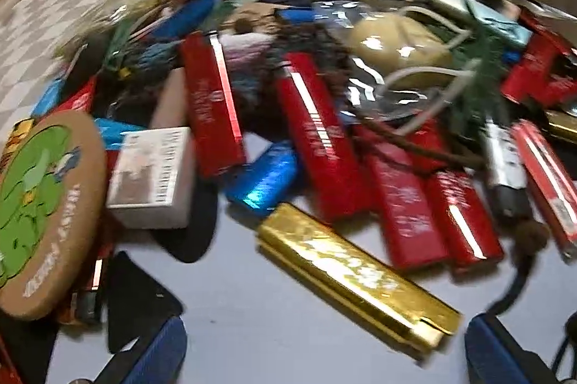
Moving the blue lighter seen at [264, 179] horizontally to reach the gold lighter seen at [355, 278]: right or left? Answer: right
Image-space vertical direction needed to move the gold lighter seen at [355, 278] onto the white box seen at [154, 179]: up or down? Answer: up
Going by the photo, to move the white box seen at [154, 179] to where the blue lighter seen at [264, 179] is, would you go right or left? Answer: right
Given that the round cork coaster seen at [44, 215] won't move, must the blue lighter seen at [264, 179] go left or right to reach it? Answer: left
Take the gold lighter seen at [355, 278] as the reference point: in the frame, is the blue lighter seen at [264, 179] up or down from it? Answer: up
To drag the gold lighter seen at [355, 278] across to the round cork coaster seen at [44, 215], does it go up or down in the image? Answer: up
